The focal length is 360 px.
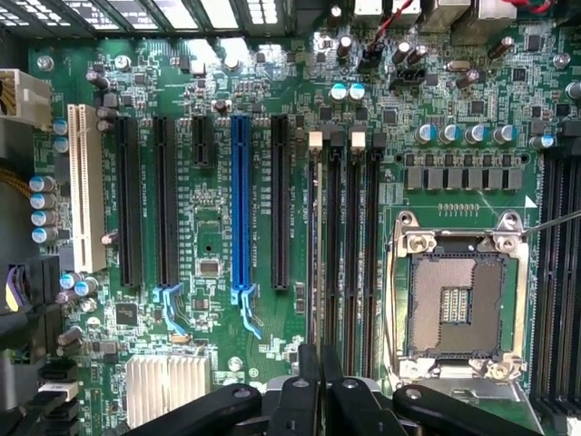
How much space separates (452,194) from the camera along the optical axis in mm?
191

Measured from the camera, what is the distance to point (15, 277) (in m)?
0.171

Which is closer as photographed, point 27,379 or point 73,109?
point 73,109

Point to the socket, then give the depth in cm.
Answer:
(457,304), 19.4 cm

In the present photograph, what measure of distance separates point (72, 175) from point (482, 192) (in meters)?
0.214

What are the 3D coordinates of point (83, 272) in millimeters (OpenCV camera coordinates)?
(-115, 28, 198)

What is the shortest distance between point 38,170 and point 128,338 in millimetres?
106

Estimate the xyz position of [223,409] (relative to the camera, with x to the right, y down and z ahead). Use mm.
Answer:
(-16, 45, 85)

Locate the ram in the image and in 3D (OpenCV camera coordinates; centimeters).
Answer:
[313, 244], at (1.3, 1.2, 19.4)

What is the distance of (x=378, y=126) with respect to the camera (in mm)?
189

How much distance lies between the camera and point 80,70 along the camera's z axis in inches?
7.48

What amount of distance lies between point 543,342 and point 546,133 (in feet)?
0.373

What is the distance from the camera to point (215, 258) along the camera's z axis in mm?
197

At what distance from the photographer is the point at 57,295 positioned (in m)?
0.194

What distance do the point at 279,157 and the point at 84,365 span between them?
0.163 meters

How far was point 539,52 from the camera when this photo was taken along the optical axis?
18.4cm

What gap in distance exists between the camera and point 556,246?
0.190m

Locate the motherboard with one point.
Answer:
[209, 244]

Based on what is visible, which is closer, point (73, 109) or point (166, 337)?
point (73, 109)
